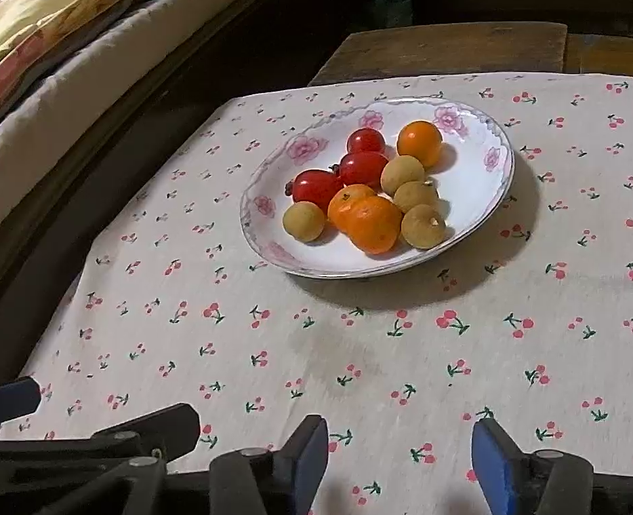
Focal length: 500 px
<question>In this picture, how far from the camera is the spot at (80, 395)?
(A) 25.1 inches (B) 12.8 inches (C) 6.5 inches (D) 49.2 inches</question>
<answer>B</answer>
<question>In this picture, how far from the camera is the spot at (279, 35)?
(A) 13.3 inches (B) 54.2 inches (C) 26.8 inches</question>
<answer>C</answer>
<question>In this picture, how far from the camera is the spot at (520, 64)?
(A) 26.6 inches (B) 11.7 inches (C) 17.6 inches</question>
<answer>C</answer>
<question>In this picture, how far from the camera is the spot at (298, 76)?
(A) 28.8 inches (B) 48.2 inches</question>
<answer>A</answer>
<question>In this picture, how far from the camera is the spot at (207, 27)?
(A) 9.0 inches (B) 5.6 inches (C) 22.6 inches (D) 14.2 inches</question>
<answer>C</answer>
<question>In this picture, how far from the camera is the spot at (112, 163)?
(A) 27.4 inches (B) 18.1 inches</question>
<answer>B</answer>
